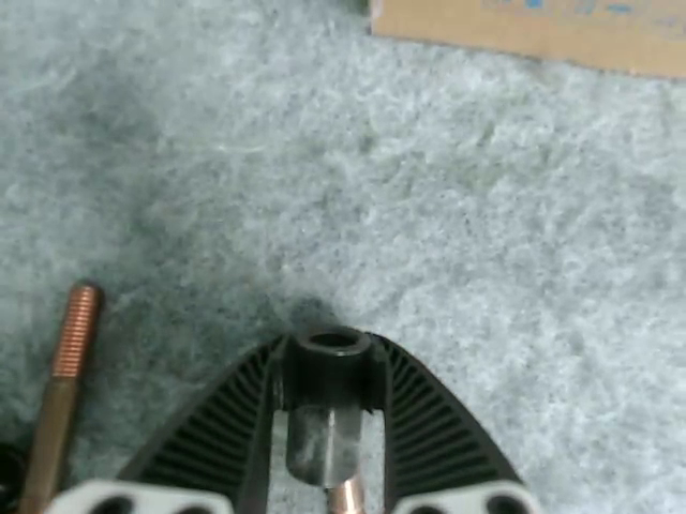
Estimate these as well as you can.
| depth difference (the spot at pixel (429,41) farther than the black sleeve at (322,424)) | 0.041 metres |
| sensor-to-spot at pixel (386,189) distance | 0.149 metres |
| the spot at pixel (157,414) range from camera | 0.141 metres |
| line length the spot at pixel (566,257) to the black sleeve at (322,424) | 0.085 metres |
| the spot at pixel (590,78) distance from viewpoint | 0.154 metres |
